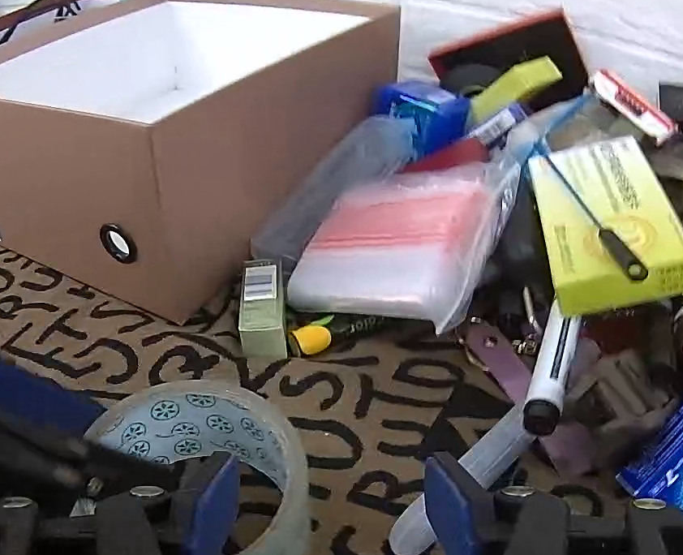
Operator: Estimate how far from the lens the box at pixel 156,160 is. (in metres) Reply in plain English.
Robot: Measured from the camera, the box at pixel 156,160 is 0.269 metres away.
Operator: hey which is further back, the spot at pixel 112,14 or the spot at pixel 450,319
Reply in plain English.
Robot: Between the spot at pixel 112,14 and the spot at pixel 450,319, the greater distance from the camera belongs to the spot at pixel 112,14.
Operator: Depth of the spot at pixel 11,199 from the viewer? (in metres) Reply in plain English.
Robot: Relative to the camera, the spot at pixel 11,199 sits at a depth of 0.347 metres.
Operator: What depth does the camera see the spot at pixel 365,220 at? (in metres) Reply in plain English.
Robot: The camera sees the spot at pixel 365,220 at a depth of 0.332 metres.
